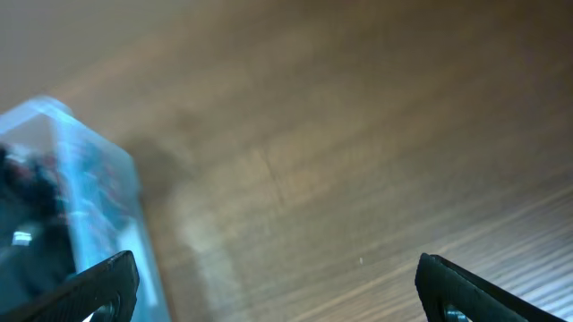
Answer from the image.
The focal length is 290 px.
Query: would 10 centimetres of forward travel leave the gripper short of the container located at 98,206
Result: Yes
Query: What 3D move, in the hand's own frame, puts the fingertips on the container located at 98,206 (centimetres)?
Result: left 21.6, down 11.7, forward 20.9
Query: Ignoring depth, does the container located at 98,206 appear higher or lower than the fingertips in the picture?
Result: Higher
